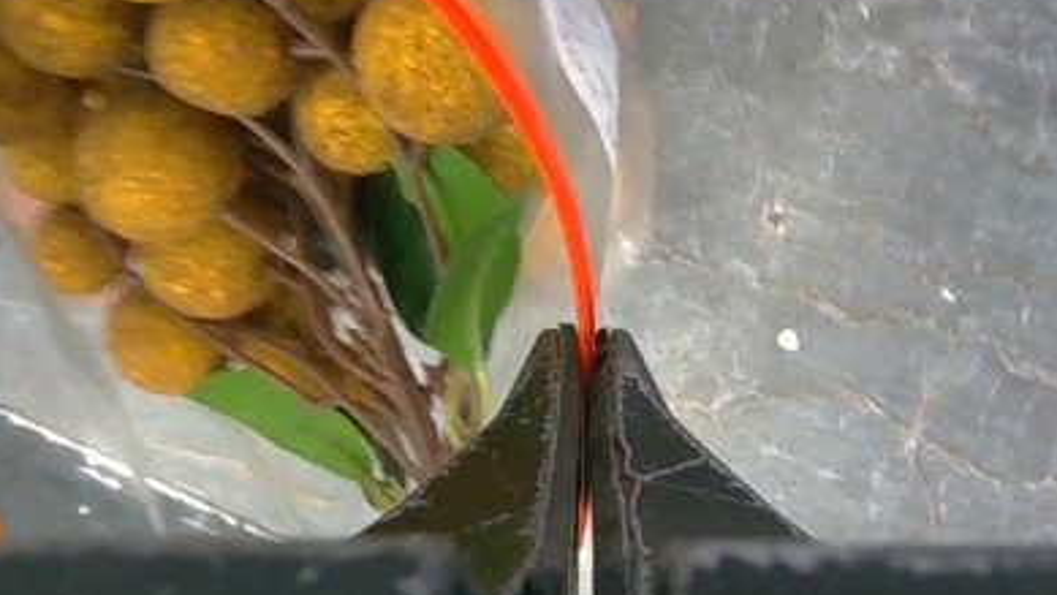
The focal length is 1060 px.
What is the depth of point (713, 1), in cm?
34.1
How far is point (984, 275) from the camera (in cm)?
35.4
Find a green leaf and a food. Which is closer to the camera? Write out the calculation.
Green leaf: at (319, 436), depth ≈ 20.5 cm
Food: at (422, 82), depth ≈ 16.0 cm
Compare the depths: 16.0 < 20.5
Closer to the camera: food
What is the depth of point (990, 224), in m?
0.350
